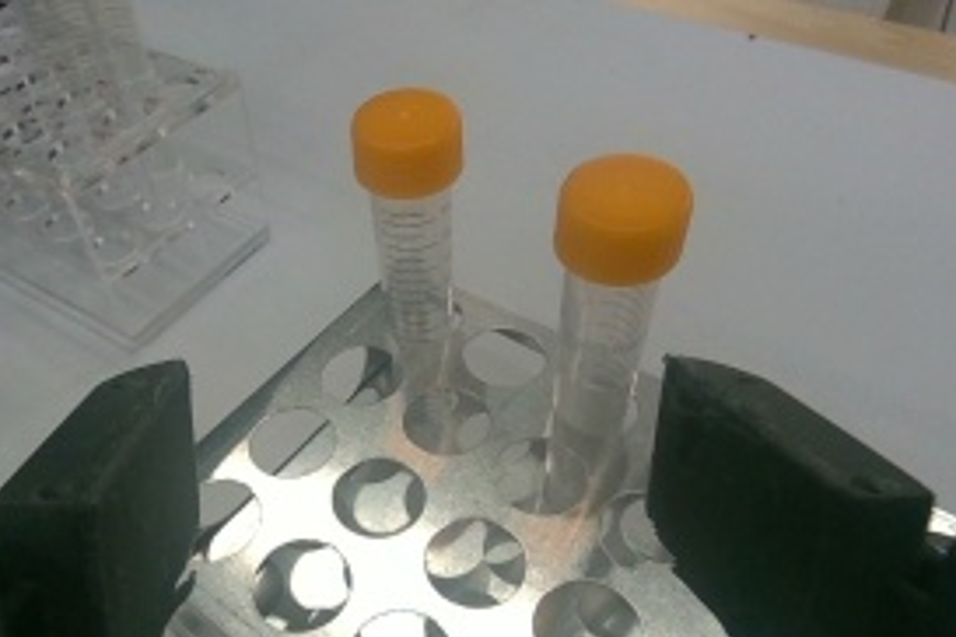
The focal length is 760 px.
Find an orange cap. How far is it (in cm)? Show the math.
Location: (625, 194)
Edge pixels: (606, 280), (638, 154)
Size in the image = sqrt((638 - 606)^2 + (280 - 154)^2) = 130 px
True size: about 2.1 cm
Distance from the camera = focal length * true size / size in the image = 760 * 2.1 / 130 = 12.3 cm
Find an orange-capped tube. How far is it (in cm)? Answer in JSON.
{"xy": [404, 124], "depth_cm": 13.9}
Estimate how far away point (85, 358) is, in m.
0.28
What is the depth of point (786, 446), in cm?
7.9
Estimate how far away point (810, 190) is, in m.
0.32
